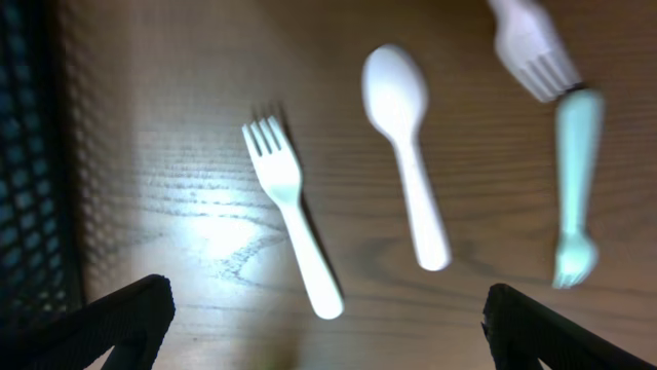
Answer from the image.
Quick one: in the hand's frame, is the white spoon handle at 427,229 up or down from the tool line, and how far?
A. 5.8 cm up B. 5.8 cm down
B
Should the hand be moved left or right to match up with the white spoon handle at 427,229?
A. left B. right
B
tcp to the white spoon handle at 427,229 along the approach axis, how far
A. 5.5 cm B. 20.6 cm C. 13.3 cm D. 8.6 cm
C
